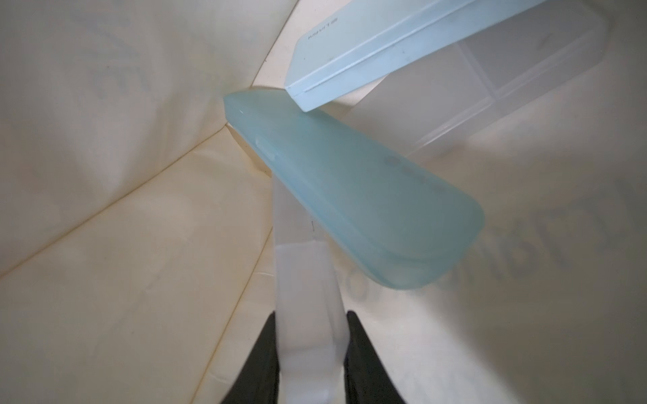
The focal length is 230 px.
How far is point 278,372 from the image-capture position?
0.233 feet

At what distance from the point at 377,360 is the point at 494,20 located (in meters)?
0.113

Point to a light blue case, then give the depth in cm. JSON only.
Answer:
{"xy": [350, 59], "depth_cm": 10.2}

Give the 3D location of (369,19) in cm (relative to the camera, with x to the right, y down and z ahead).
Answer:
(2.6, -7.8, 10.6)

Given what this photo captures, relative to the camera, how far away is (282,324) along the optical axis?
7.0 centimetres

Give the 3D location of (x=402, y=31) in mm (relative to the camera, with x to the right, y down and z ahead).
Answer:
(36, -63, 92)

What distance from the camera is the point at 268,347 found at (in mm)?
73

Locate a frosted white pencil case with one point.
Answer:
(308, 276)

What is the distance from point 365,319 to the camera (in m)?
0.203

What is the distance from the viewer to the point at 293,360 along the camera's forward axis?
0.068 metres

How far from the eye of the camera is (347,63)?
0.346 ft

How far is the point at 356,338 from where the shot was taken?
0.260 ft

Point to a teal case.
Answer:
[350, 196]

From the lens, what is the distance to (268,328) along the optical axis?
0.076m
